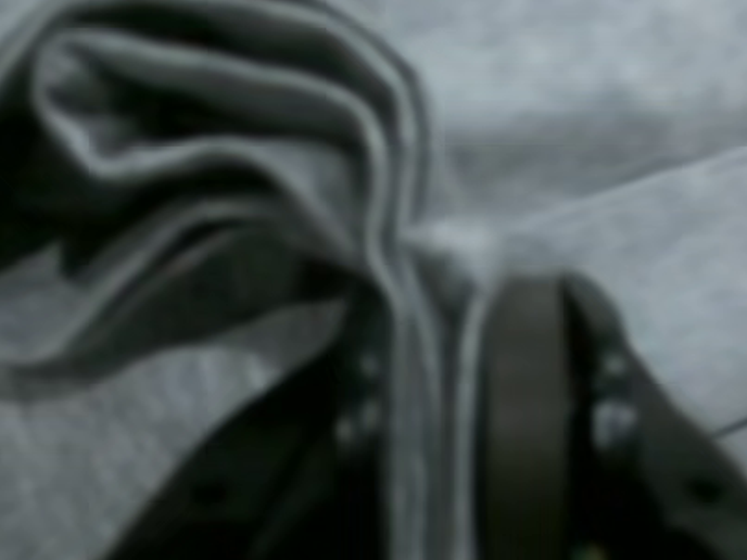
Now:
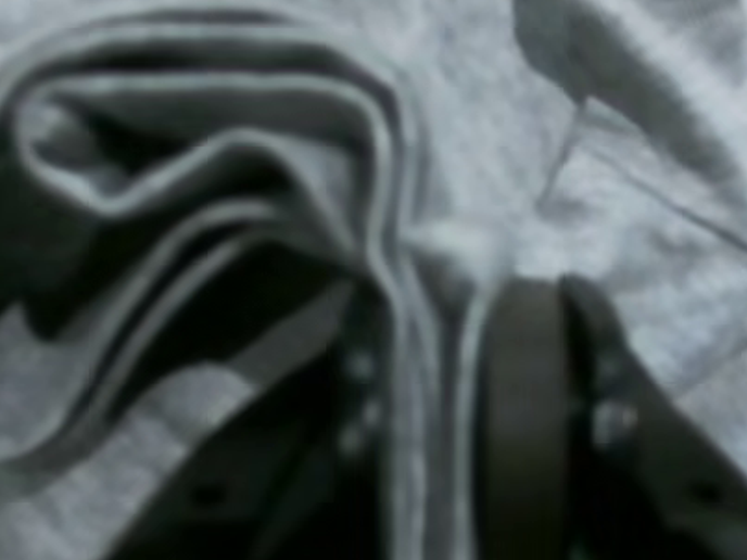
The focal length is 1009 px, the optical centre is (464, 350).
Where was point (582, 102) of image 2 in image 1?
out of view
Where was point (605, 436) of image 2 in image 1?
on the gripper
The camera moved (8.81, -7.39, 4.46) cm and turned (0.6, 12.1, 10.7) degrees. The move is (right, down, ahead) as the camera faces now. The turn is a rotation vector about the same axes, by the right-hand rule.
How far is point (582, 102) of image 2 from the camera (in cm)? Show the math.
Match in image 1: out of view, so can't triangulate
Depth by eye ≈ 18.3 cm
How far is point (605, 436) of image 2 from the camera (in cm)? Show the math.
Match in image 1: it moves with the camera, so can't triangulate
Depth by eye ≈ 9.0 cm
